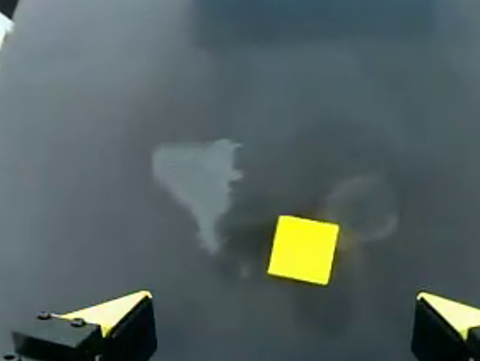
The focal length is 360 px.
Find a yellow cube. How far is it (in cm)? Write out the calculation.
Position in the image: (303, 254)
Edges: (274, 244), (333, 255)
Size in the image = sqrt((333 - 274)^2 + (255 - 244)^2) = 60 px
Actual size: about 3.0 cm
Depth = focal length * actual size / size in the image = 360 * 3.0 / 60 = 18.0 cm
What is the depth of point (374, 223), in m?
0.20
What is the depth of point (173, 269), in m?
0.21
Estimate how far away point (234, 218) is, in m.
0.21
